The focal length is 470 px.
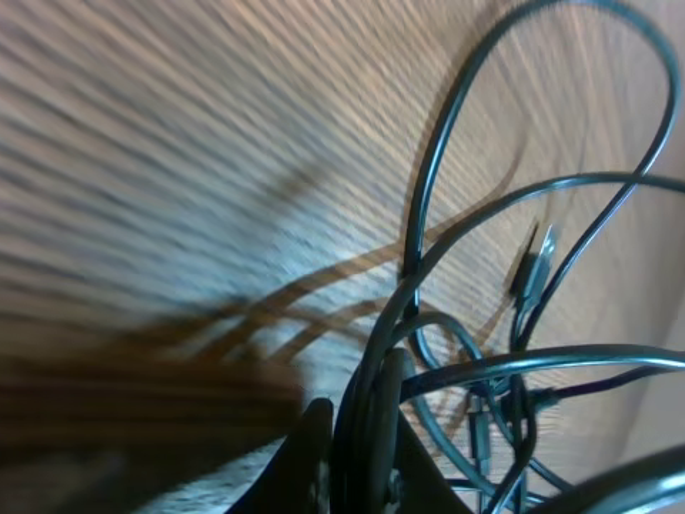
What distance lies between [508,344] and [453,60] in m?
0.118

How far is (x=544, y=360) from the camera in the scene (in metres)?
0.117

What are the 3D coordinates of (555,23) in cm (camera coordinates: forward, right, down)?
(13.6, 6.4, -7.0)

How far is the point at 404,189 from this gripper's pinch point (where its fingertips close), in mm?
51

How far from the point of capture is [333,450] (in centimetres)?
8.0

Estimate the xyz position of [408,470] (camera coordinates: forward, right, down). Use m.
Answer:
(0.064, 0.009, 0.030)

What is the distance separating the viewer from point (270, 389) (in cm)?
9.0

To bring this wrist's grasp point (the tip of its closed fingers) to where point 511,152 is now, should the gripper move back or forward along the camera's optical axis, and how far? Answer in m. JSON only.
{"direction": "forward", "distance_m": 0.042}

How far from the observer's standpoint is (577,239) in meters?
0.210

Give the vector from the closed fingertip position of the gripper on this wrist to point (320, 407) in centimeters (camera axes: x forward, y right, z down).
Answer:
(-0.9, -0.7, -0.6)

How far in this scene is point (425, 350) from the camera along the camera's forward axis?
0.408ft

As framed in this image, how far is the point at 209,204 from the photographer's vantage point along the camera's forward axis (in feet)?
0.229

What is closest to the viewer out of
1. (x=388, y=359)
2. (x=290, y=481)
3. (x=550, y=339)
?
(x=290, y=481)

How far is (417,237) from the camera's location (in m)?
0.109

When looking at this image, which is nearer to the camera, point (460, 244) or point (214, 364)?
point (214, 364)

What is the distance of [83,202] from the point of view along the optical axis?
5.7cm

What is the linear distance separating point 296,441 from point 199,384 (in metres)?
0.019

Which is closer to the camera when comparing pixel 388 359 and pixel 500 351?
pixel 388 359

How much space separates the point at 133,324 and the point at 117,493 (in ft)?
0.091

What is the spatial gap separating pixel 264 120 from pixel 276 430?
0.060m

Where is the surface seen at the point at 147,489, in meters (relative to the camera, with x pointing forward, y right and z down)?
(0.075, -0.031, 0.037)

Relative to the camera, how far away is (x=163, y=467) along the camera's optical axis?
0.076 m

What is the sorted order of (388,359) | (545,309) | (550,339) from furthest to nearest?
(550,339)
(545,309)
(388,359)

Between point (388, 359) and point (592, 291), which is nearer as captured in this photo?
point (388, 359)

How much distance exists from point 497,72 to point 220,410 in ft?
0.342

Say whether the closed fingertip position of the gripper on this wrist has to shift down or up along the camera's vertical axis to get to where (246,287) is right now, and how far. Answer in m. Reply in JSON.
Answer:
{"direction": "up", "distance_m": 0.029}

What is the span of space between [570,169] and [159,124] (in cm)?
16.4
